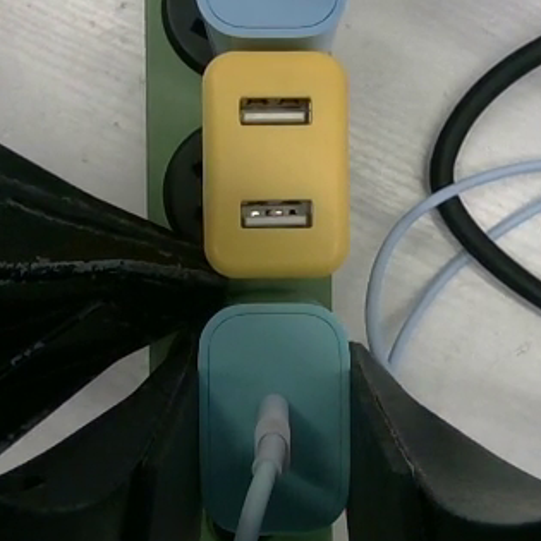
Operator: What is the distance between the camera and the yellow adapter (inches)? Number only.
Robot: 4.6
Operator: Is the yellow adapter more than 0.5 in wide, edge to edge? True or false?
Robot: True
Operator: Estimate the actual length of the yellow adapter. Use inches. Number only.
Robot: 1.5
